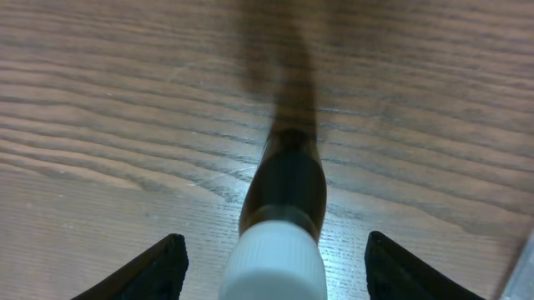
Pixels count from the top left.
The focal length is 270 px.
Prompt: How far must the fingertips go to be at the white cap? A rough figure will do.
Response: Roughly 3 cm

